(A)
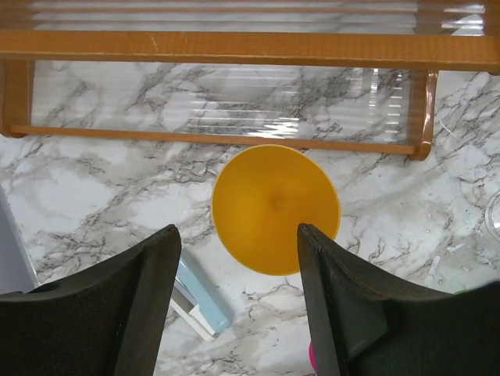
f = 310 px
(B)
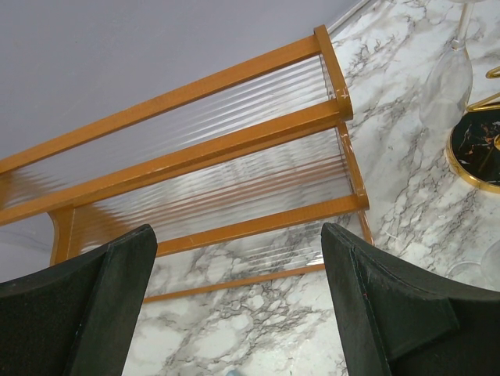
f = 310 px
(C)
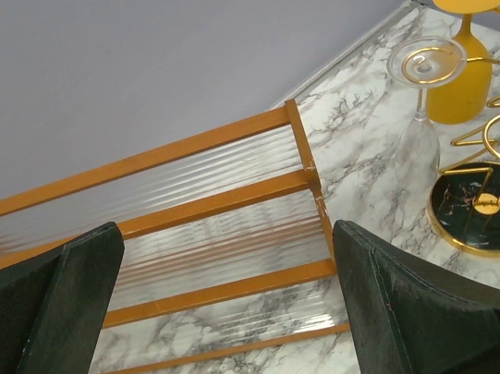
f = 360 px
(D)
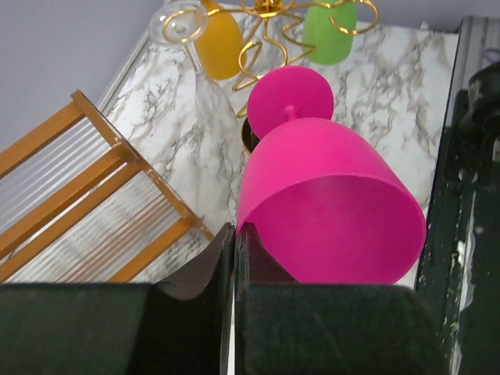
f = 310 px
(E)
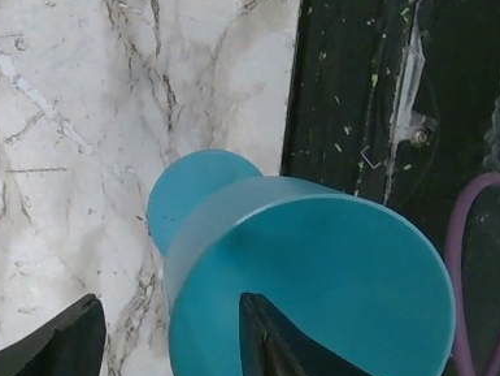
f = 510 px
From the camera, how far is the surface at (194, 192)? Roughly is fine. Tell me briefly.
Maybe 29 centimetres.
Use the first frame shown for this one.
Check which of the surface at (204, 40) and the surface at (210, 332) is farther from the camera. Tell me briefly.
The surface at (210, 332) lies farther out.
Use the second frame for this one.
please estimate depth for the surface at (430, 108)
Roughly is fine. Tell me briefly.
I'd estimate 41 centimetres.
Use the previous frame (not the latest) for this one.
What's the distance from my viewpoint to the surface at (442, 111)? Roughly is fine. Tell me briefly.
It's 59 centimetres away.
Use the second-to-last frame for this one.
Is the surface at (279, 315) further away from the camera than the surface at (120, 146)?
No.
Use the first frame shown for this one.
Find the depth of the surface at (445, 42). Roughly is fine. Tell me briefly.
It's about 19 centimetres away.
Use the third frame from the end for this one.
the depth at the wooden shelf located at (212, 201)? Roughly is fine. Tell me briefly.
36 centimetres from the camera.
